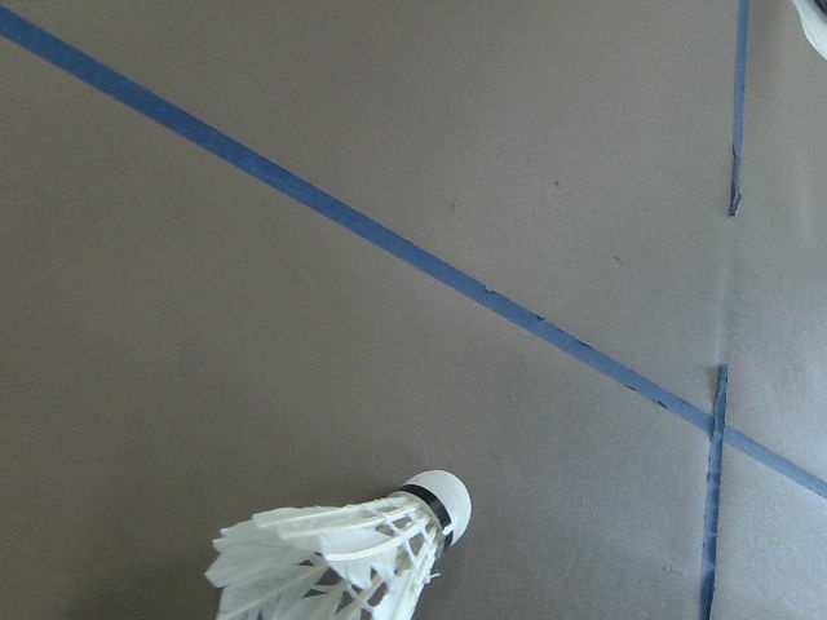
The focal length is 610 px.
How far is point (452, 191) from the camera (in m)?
0.283
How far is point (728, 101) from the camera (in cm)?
43.7
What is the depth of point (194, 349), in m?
0.207
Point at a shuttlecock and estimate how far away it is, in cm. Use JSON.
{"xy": [337, 556], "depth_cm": 15.6}
